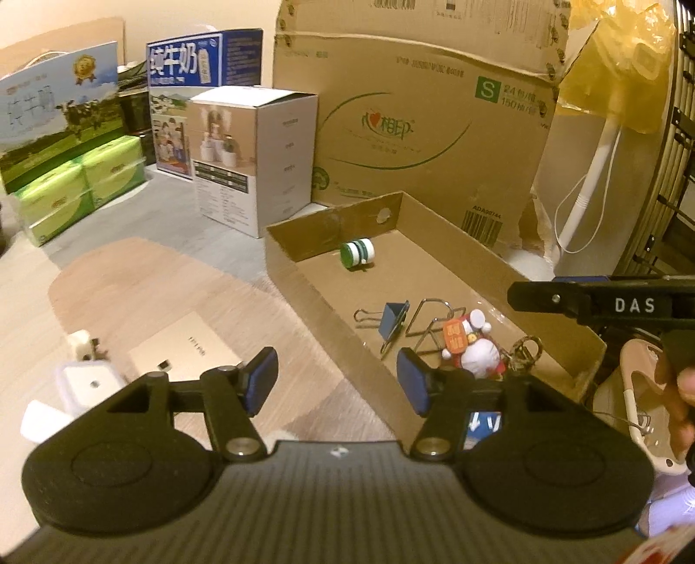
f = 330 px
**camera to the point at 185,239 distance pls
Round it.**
41 cm.

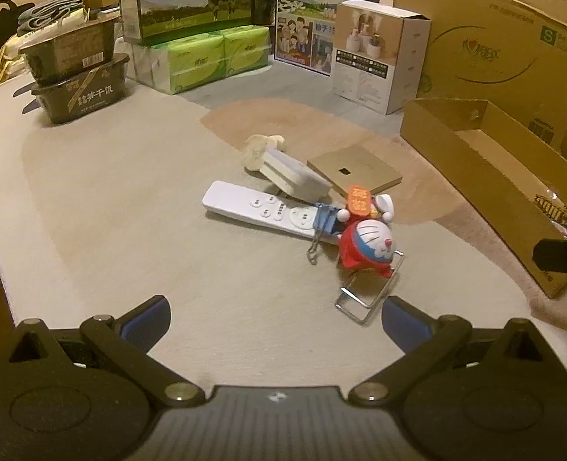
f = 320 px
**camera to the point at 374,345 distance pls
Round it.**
24 cm.

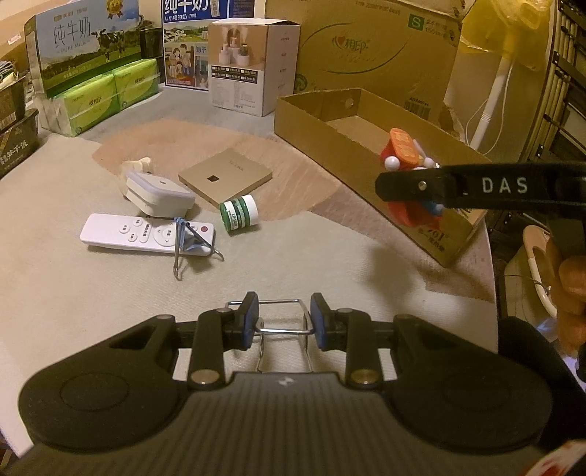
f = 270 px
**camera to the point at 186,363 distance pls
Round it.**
18 cm.

